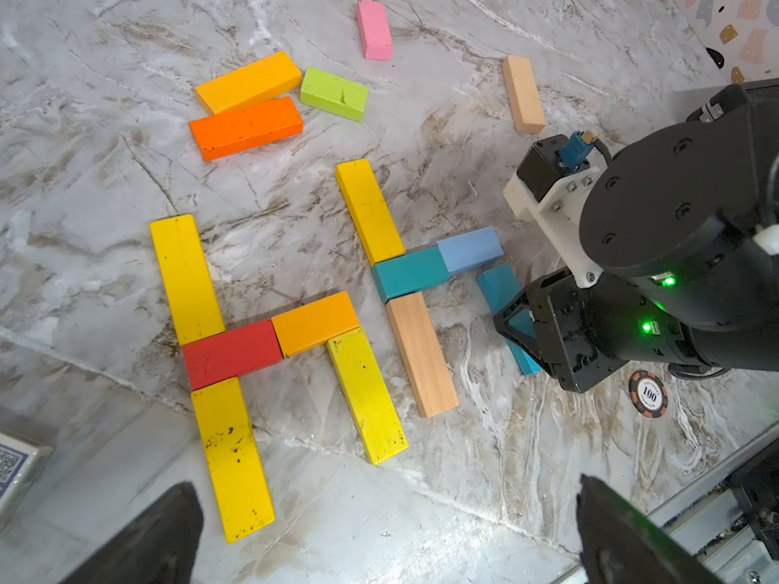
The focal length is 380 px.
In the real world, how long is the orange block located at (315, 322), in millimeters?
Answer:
around 59 millimetres
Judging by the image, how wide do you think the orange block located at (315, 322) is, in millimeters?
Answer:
Roughly 30 millimetres.
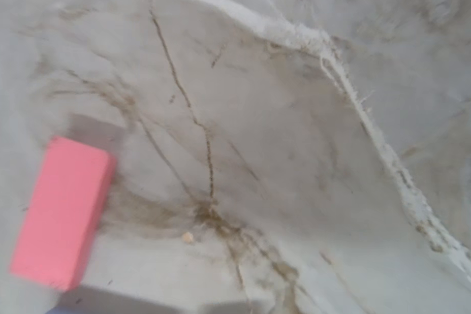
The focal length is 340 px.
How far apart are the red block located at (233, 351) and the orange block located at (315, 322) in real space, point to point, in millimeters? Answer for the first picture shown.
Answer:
They're about 59 millimetres apart.
